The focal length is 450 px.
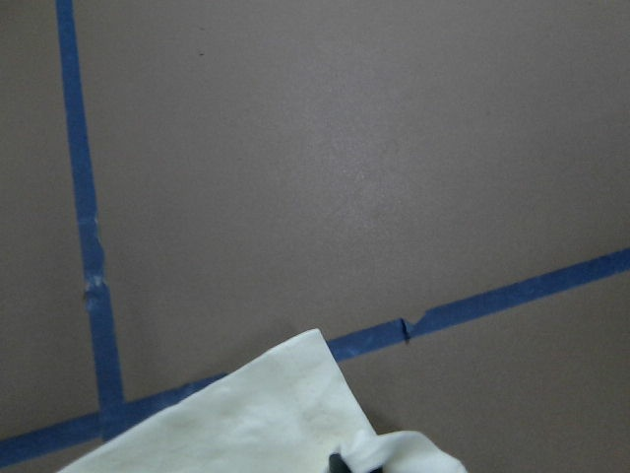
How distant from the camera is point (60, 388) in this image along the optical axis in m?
0.186

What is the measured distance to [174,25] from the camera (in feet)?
0.910

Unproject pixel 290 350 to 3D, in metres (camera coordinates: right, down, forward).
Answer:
(-0.010, 0.048, 0.188)

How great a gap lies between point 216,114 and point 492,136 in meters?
0.151

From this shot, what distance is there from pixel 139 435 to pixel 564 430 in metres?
0.168

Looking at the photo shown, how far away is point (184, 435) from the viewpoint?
17.3cm

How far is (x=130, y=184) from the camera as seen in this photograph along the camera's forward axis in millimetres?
229

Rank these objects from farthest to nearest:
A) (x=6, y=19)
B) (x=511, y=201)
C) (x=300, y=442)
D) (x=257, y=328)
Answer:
(x=6, y=19), (x=511, y=201), (x=257, y=328), (x=300, y=442)

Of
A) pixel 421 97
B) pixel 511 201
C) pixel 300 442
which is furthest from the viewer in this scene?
pixel 421 97

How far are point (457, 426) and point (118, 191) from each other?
7.44 inches

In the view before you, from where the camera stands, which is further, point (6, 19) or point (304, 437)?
point (6, 19)

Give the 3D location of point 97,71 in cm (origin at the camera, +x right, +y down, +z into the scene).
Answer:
(-12.5, -9.4, 26.0)

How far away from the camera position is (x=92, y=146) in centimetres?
23.8

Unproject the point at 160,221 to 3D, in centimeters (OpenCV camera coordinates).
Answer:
(-7.5, -0.7, 22.0)

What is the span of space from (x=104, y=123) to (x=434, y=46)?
195 millimetres

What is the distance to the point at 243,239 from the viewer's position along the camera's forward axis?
0.217 metres

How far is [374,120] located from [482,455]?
0.169 metres

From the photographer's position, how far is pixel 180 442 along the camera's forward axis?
17.2cm

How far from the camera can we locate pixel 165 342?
195 mm

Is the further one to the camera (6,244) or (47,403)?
(6,244)

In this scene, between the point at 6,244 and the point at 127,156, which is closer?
the point at 6,244

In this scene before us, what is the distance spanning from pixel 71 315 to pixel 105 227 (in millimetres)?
44

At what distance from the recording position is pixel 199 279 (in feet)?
0.681
